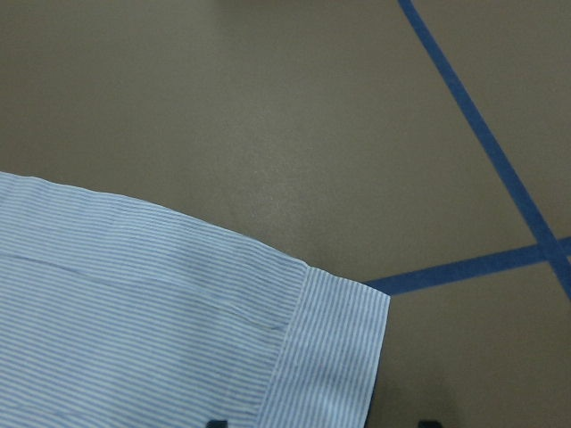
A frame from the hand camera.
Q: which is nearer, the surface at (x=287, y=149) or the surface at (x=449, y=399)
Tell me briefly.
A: Looks like the surface at (x=449, y=399).
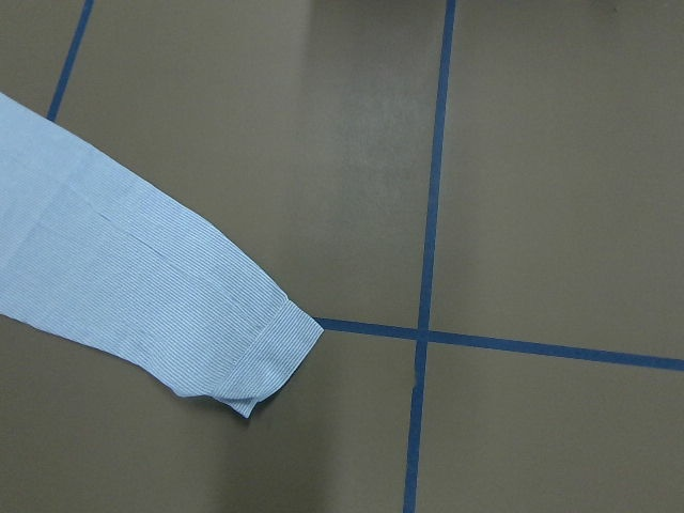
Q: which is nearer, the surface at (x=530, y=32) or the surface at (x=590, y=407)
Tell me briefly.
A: Looks like the surface at (x=590, y=407).
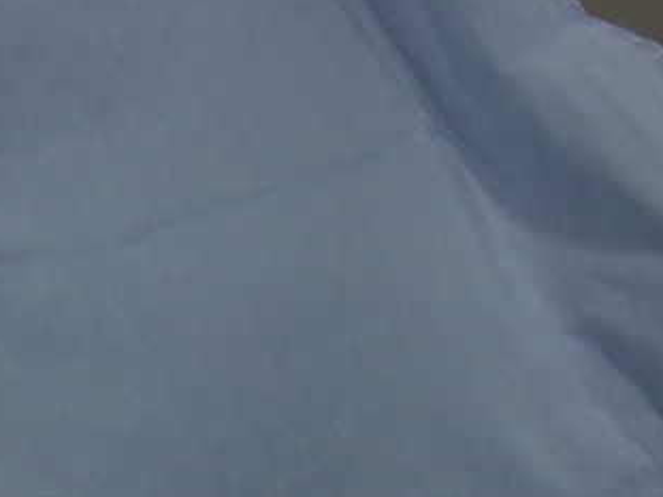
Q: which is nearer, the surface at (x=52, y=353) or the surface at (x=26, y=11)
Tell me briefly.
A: Looks like the surface at (x=52, y=353).
